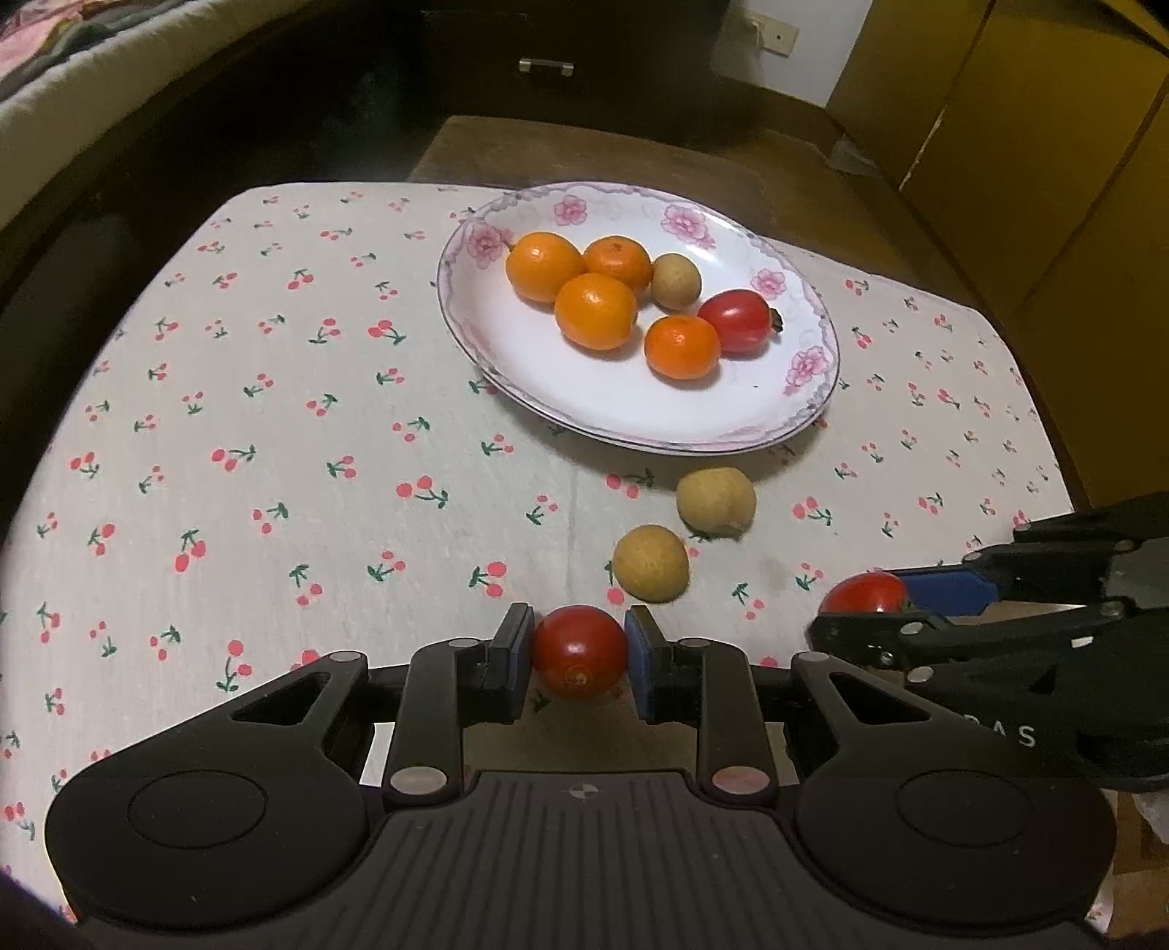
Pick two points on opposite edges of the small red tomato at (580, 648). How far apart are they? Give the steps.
True size ≈ 2.6 cm
Opposite edges: (580, 605), (580, 698)
Apparent size = 698 − 605 = 93 px
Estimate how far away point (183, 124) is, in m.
0.254
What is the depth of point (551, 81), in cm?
75.5
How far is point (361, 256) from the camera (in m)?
0.258
